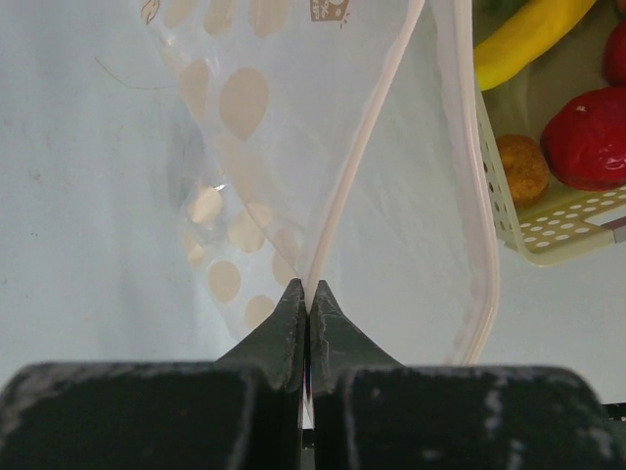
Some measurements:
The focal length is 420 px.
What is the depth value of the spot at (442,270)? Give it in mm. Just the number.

361

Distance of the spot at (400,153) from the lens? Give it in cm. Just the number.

34.0

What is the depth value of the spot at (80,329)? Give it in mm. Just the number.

354

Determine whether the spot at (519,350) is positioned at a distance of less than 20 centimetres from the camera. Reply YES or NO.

NO

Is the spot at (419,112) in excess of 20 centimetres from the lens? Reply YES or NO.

YES

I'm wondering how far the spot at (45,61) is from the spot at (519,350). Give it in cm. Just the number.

46.2

